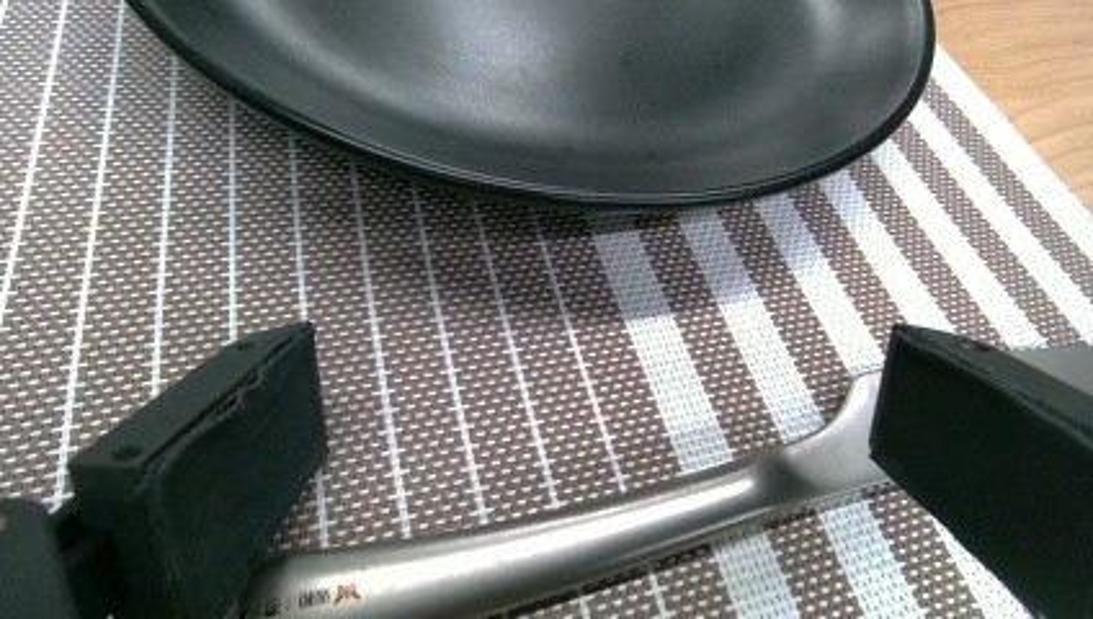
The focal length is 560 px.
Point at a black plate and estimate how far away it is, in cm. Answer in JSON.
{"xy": [601, 104], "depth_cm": 14.1}
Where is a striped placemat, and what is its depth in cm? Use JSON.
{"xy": [568, 354], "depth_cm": 11.3}
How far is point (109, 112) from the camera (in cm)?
12.7
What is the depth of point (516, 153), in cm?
12.4
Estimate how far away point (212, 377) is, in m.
0.07
